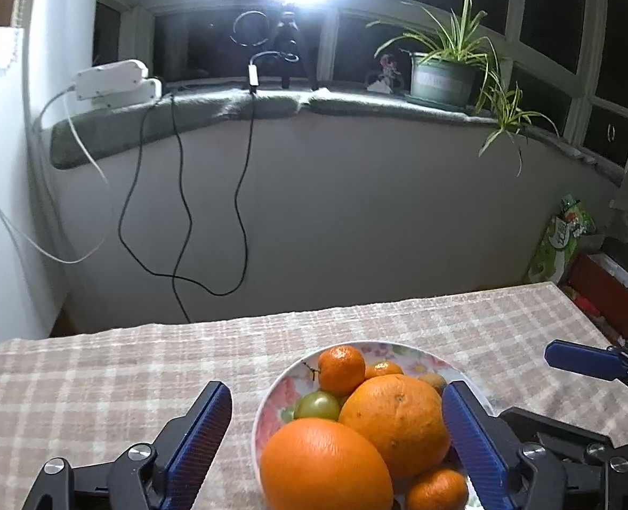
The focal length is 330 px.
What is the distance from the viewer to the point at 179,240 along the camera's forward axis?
524mm

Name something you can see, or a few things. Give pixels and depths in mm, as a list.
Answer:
- tablecloth (104, 397): 224 mm
- red box (616, 290): 573 mm
- green grape (318, 405): 202 mm
- potted plant (442, 80): 555 mm
- larger orange (325, 482): 117 mm
- green packet (562, 242): 716 mm

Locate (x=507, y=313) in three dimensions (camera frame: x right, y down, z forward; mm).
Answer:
(242, 68, 355)

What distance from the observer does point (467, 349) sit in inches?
11.87

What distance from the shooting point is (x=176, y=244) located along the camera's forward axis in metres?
0.53

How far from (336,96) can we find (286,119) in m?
0.10

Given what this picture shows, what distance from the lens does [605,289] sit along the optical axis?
23.80 inches

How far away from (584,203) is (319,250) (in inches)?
33.77

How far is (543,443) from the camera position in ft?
0.29

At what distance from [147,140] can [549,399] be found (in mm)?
612

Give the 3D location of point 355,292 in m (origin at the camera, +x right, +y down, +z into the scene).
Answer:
(0.092, 0.082, 0.715)

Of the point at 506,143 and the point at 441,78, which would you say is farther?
the point at 506,143

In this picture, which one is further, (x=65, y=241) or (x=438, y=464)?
(x=65, y=241)

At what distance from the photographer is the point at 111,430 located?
0.20m

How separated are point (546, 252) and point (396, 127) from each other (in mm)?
612

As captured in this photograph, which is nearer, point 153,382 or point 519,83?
point 153,382

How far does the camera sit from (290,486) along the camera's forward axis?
4.71 inches

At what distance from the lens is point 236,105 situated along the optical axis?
452 millimetres
